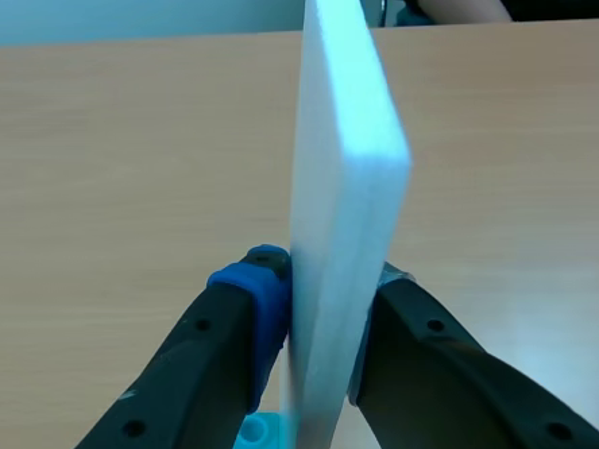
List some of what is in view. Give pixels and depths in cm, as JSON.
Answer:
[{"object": "white card", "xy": [346, 169], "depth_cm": 6.0}]

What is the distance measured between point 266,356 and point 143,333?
14.7 centimetres

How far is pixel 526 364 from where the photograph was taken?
23.3 cm

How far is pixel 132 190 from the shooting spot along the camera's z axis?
308mm

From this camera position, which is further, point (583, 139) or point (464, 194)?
point (583, 139)

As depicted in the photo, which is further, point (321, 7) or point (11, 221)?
point (11, 221)

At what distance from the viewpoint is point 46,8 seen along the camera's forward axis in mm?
712

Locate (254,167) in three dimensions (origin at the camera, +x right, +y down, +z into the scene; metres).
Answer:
(-0.028, -0.034, 0.324)

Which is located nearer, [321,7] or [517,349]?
[321,7]

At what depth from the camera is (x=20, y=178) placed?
0.31m

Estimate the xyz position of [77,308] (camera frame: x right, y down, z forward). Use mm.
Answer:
(-107, 41, 248)

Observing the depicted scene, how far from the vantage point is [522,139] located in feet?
1.14

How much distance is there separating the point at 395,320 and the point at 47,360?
0.627ft

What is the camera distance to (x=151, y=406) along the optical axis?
0.224ft

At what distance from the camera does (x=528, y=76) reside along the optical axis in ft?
1.31

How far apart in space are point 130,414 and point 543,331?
22.3cm

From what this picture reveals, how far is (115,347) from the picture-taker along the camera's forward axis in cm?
23.3

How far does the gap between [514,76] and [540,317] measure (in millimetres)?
218
